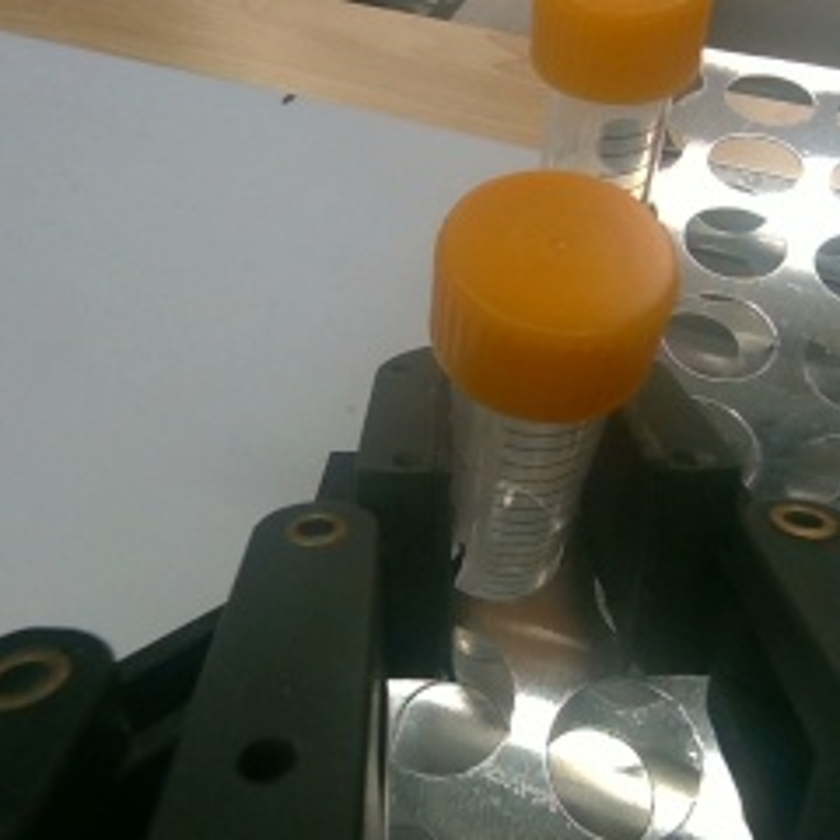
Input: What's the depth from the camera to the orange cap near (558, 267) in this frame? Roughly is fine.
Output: 5 cm
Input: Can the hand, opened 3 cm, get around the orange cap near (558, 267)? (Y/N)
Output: Y
